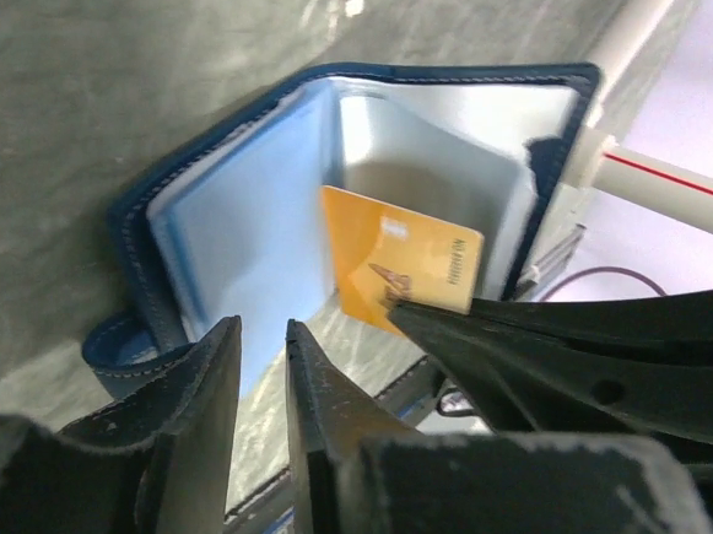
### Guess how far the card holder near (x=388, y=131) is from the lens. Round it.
About 17 cm

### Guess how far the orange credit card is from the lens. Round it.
About 19 cm

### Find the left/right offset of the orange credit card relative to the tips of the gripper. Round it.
Right 5 cm

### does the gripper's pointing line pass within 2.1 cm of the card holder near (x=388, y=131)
No

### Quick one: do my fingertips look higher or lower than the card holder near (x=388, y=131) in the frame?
Lower

